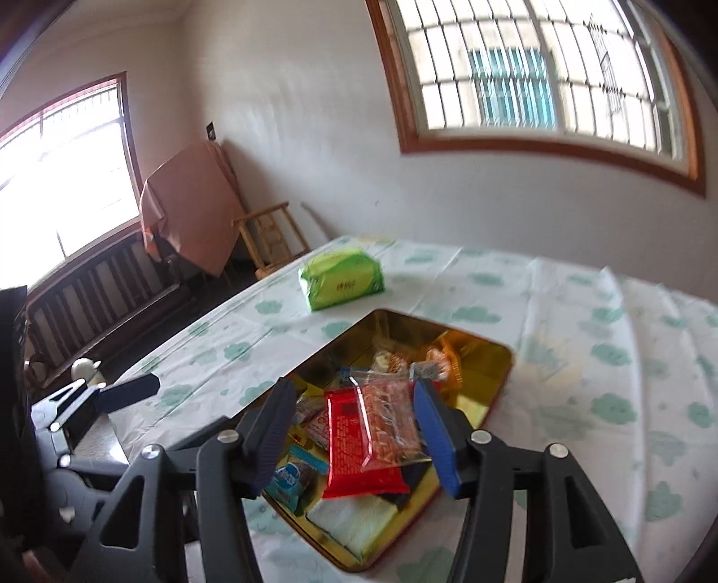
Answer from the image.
Prompt: Give the 3D distance separating the spot at 260,96 and the spot at 454,165. I need it in centimetres. Round it. Spell it out.
Response: One hundred forty-five centimetres.

Prompt: How far back from the lens is the spot at 454,165, in centimetres? Round it. Spell it out.
Response: One hundred five centimetres.

Prompt: what is distance of the spot at 219,200 to the camera
I need it in centimetres. Round it. Spell it out.
Response: One hundred ninety-three centimetres.

Prompt: How far back from the lens is the spot at 154,310, in centimetres? Round it. Spell it out.
Response: One hundred seventy-two centimetres.

Prompt: What distance separates the spot at 367,311 from the camera, in centimetres? Round it. Spell it out.
Response: Forty-three centimetres.

